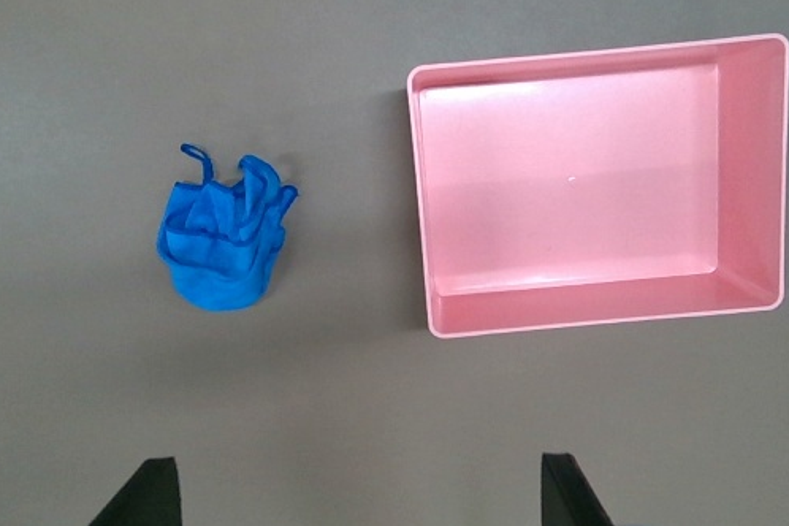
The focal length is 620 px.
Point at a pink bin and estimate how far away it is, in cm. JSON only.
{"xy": [604, 186], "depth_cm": 62.2}
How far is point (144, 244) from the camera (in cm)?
64.6
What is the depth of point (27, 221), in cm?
64.1
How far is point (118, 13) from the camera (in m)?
0.598
